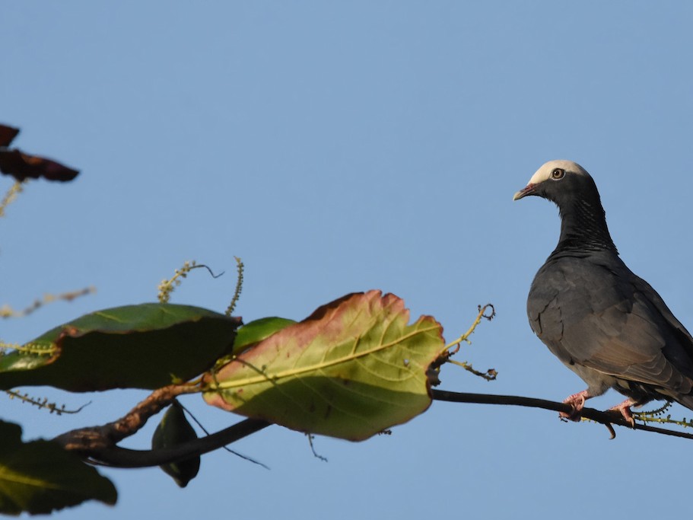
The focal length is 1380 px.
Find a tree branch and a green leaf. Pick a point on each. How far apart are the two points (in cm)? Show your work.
Tree branch: pixel (158, 401), depth ≈ 116.5 cm
Green leaf: pixel (335, 370), depth ≈ 116.9 cm
Offset across the image ≈ 15.2 cm
Depth offset = 116.9 - 116.5 = 0.4 cm
Total distance = √(offset across the image² + depth offset²) = √(15.2² + 0.4²) = 15.2 cm
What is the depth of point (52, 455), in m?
1.136
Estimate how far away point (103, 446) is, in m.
1.139
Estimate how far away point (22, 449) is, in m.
1.135
